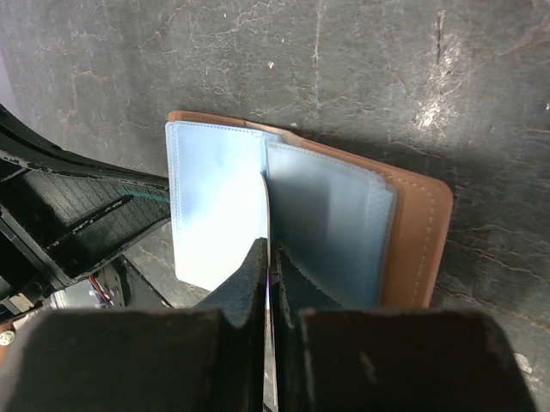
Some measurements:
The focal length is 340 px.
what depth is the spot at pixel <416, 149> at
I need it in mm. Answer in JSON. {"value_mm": 107}
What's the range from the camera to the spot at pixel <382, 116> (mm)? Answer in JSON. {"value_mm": 111}
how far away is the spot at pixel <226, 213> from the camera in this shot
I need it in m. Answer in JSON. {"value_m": 0.175}
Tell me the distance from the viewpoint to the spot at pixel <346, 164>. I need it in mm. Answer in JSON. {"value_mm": 119}
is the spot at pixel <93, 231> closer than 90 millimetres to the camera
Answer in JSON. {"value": false}
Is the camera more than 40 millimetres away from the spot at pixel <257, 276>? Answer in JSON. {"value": true}
